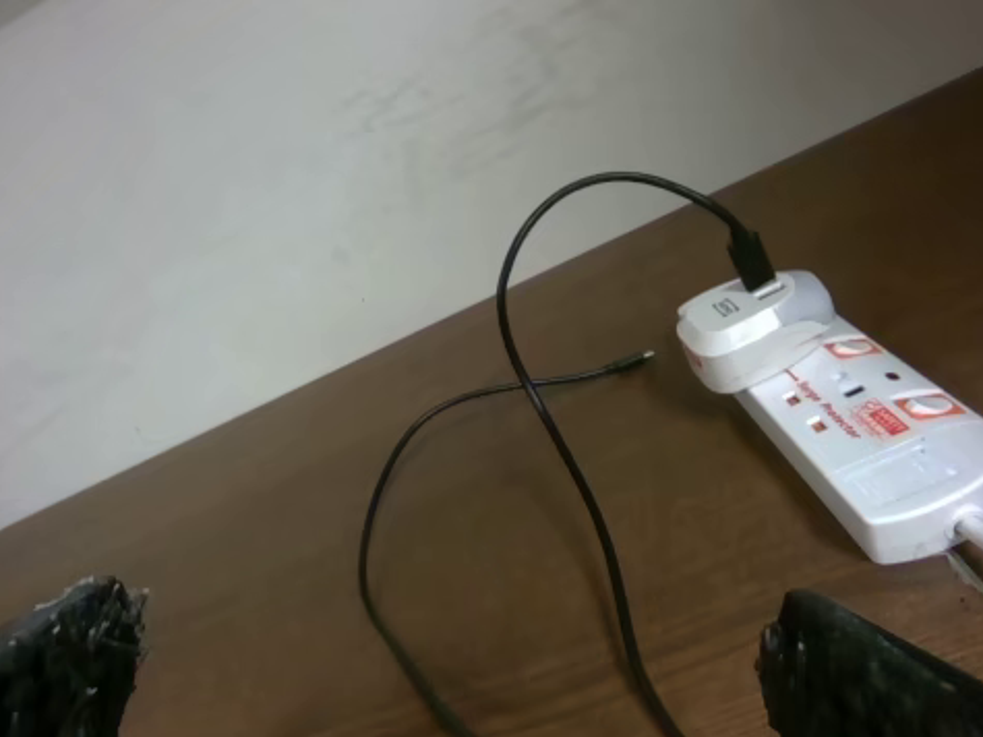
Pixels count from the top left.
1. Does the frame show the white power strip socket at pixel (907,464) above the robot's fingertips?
Yes.
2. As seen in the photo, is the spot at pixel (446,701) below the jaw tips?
Yes.
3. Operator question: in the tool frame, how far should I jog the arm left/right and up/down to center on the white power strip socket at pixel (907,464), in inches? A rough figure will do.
Go 7 inches to the right and 3 inches down.
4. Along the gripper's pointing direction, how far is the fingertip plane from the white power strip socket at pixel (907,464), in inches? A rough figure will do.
Something like 6 inches.
